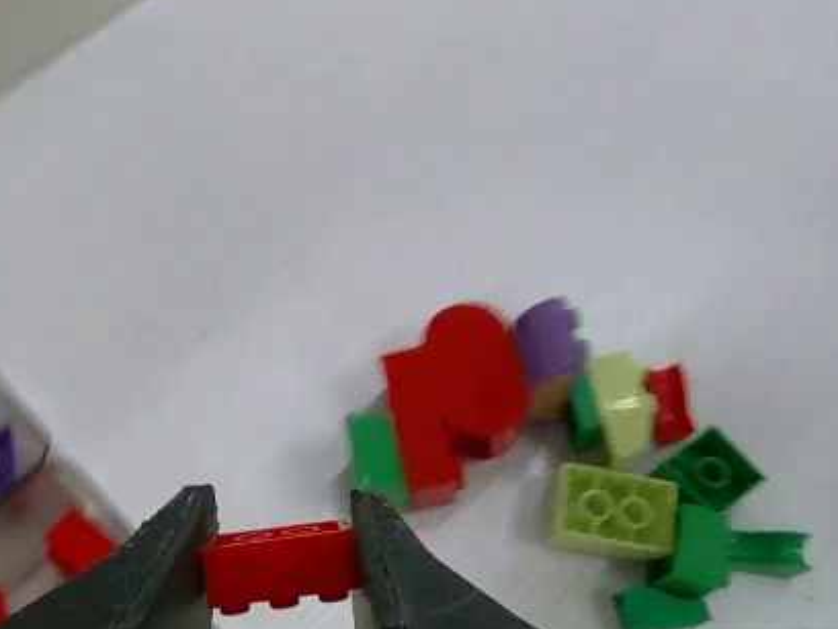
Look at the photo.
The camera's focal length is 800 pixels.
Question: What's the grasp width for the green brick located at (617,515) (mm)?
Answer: 49 mm.

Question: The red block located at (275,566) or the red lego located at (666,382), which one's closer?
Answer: The red block.

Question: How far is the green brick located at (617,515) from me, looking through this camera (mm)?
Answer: 333 mm.

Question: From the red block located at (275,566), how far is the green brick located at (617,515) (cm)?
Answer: 24.8 cm.

